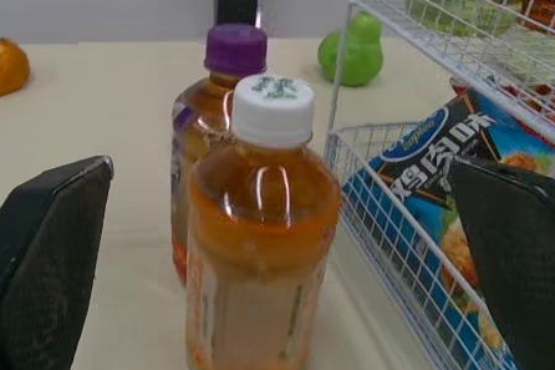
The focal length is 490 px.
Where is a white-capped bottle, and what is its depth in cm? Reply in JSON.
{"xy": [260, 243], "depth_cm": 17.9}
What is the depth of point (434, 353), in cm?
26.6
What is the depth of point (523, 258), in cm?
7.7
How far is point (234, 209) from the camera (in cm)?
18.1
